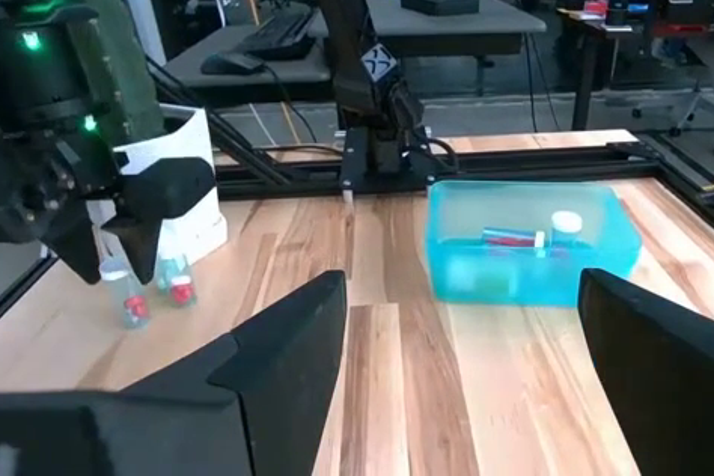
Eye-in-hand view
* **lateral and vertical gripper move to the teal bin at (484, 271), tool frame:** 41 millimetres right and 144 millimetres down.
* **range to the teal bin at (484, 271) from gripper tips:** 313 millimetres.
